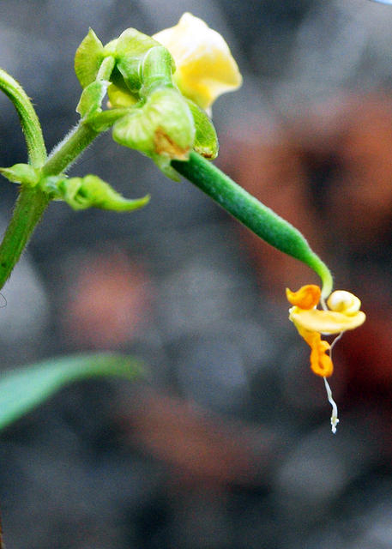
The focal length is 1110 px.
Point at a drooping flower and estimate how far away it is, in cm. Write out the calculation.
Location: (323, 325)
Opposite edges: (316, 286), (334, 431)
Size in pixels = √((334 - 316)² + (431 - 286)²) = 146 px
Real size ≈ 2.2 cm
Depth = focal length · real size / size in pixels = 1110 · 2.2 / 146 = 16.7 cm
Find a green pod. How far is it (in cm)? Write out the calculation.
Location: (252, 214)
Opposite edges: (173, 161), (331, 278)
Size in pixels = √((331 - 173)² + (278 - 161)²) = 197 px
Real size ≈ 2.8 cm
Depth = focal length · real size / size in pixels = 1110 · 2.8 / 197 = 15.8 cm
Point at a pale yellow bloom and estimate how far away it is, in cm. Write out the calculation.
Location: (200, 60)
Opposite edges: (178, 21), (220, 94)
Size in pixels = √((220 - 178)² + (94 - 21)²) = 84 px
Real size ≈ 1.4 cm
Depth = focal length · real size / size in pixels = 1110 · 1.4 / 84 = 18.5 cm
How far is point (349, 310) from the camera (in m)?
0.17
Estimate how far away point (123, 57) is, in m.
0.17
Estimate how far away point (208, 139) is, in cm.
18.0
